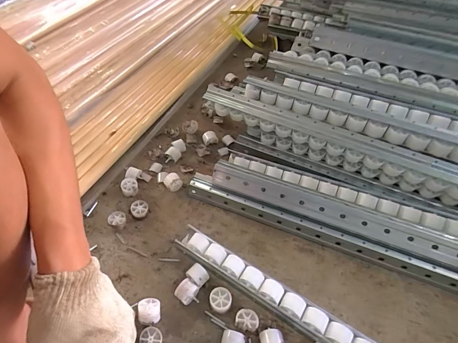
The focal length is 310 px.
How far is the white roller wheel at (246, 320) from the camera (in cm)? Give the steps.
Endpoints: (234, 321), (259, 321)
True size ≈ 3.9 cm
Size in the image = 259 − 234 = 25 px
Depth = focal length × true size / size in the image = 310 × 3.9 / 25 = 48.4 cm
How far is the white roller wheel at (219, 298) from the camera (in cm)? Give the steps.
Endpoints: (220, 286), (220, 313)
True size ≈ 4.5 cm
Size in the image = 313 − 286 = 27 px
Depth = focal length × true size / size in the image = 310 × 4.5 / 27 = 51.7 cm
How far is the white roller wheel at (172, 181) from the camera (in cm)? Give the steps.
Endpoints: (166, 174), (179, 189)
True size ≈ 4.2 cm
Size in the image = √((179 − 166)² + (189 − 174)²) = 20 px
Depth = focal length × true size / size in the image = 310 × 4.2 / 20 = 65.1 cm
